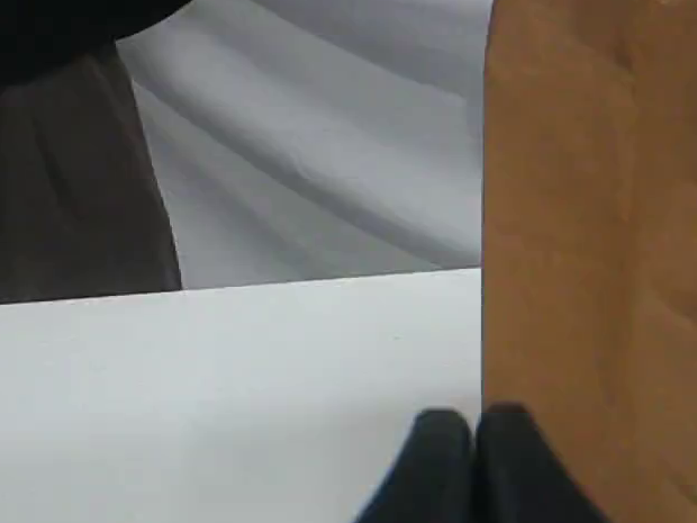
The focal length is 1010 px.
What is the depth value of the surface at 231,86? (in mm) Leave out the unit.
1239
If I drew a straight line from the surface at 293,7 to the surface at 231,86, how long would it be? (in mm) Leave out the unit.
124
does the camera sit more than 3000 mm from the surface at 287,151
nope
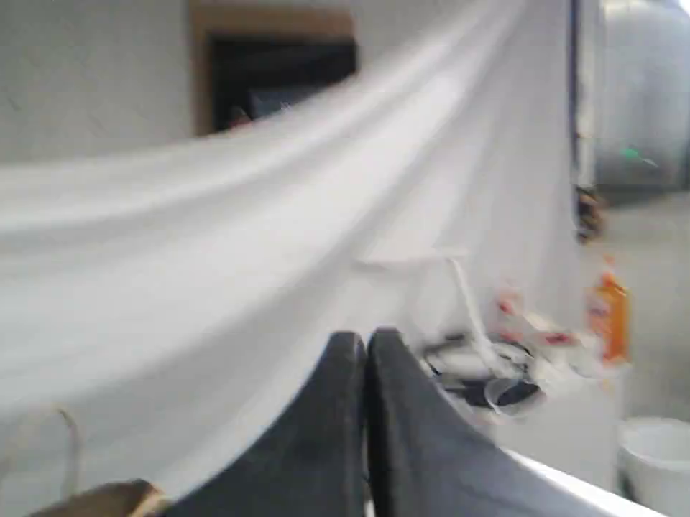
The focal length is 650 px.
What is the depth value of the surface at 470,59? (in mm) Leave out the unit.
1653
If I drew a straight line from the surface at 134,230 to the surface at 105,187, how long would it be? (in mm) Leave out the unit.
92
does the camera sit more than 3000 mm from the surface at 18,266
nope
